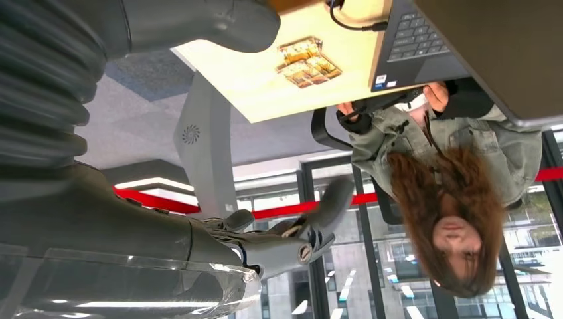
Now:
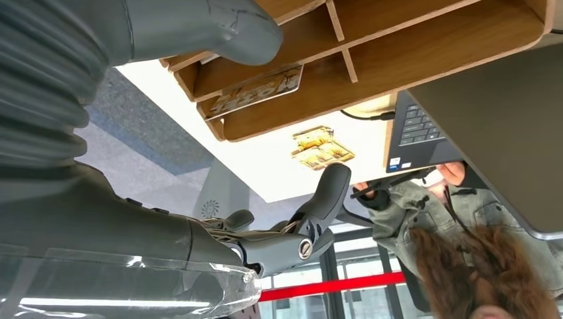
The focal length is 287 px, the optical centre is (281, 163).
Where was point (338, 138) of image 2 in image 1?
[326, 52]
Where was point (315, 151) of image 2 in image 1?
[301, 66]
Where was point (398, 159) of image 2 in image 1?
[384, 77]
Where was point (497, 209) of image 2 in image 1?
[470, 133]
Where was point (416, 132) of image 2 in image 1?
[406, 46]
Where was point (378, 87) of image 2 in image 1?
out of view
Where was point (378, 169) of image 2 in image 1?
[364, 88]
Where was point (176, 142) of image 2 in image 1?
[149, 64]
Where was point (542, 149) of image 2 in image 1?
[537, 46]
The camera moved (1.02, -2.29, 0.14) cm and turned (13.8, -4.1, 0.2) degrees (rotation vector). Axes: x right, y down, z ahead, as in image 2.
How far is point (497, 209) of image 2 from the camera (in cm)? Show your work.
In image 1: (470, 133)
Lens distortion: small
Without the rotation = (470, 133) rotated by (-13.8, 4.1, -0.2) degrees = (502, 202)
Shift in y = 202 − 209 = -7 px, too small to triangulate
Depth ≈ 71.6 cm
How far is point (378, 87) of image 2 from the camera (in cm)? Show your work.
In image 1: out of view, so can't triangulate
Depth ≈ 17.2 cm
